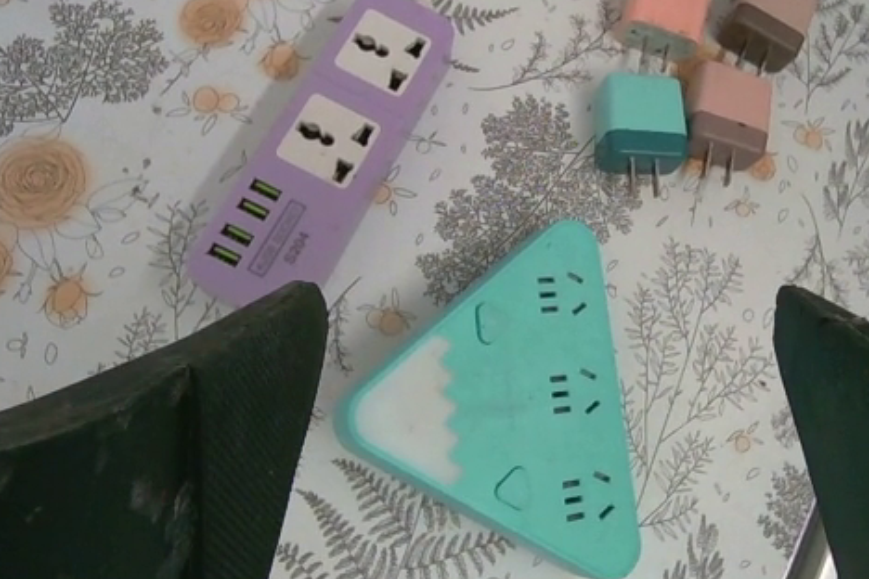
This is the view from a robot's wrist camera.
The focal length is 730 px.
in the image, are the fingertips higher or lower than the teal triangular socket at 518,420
Higher
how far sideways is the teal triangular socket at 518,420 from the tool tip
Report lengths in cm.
1cm left
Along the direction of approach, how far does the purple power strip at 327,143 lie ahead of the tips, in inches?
Around 6in
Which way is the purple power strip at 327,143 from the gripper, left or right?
Left
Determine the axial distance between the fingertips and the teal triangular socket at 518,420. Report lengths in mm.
Around 41mm
